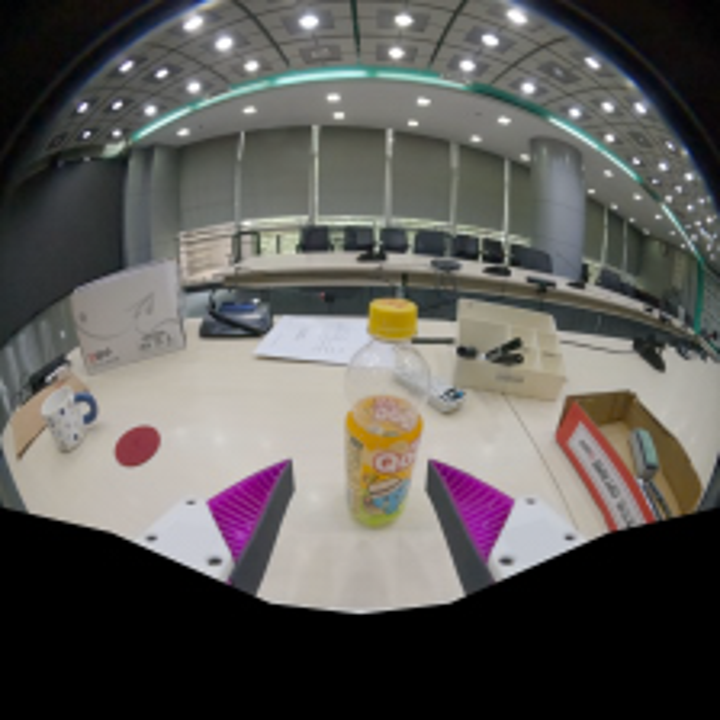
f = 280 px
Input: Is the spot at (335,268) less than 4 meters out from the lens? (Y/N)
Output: Y
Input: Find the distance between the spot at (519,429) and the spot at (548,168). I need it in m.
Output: Straight line: 4.77 meters.
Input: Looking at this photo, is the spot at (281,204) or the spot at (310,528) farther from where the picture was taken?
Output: The spot at (281,204) is the more distant one.
